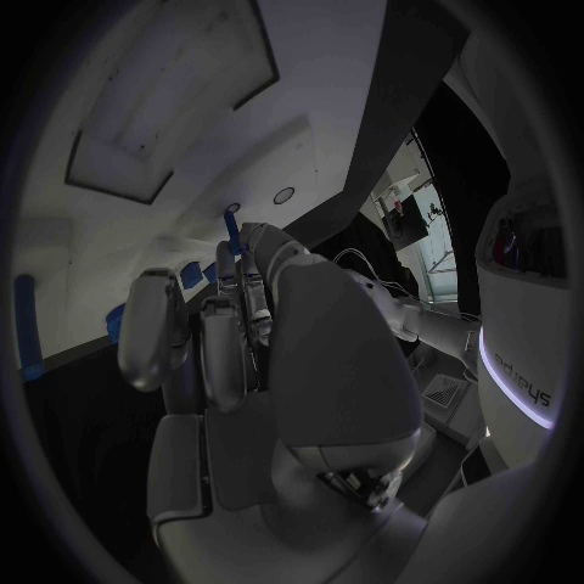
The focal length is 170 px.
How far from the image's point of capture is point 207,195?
93mm

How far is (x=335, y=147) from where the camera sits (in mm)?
118

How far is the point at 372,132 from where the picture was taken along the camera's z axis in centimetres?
11.4

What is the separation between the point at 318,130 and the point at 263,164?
0.043m

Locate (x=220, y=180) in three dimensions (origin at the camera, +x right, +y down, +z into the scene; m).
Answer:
(-0.042, -0.056, 0.089)

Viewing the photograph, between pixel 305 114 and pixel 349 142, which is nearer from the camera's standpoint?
pixel 305 114

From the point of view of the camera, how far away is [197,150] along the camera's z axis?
0.062 m

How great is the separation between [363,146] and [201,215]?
163 mm

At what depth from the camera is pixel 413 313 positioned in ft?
1.317

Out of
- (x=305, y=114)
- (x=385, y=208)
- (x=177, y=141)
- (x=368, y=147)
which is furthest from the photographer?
(x=385, y=208)

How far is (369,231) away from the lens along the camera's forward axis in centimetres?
119.3

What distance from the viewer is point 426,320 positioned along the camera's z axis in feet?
1.220

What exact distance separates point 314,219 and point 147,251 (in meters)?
0.271

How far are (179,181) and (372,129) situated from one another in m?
0.161

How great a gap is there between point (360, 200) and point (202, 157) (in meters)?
0.362

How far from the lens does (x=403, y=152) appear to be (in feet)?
3.586

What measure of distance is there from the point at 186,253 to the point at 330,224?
0.359 m

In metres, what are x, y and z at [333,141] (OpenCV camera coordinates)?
(0.038, -0.098, 0.109)

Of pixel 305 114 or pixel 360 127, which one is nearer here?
pixel 305 114

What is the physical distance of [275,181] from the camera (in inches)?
4.61

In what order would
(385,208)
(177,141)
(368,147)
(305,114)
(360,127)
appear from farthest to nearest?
(385,208)
(368,147)
(360,127)
(305,114)
(177,141)

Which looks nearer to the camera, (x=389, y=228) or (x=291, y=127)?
(x=291, y=127)

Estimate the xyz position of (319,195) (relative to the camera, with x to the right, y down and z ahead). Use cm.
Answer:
(4.2, -10.1, 19.8)
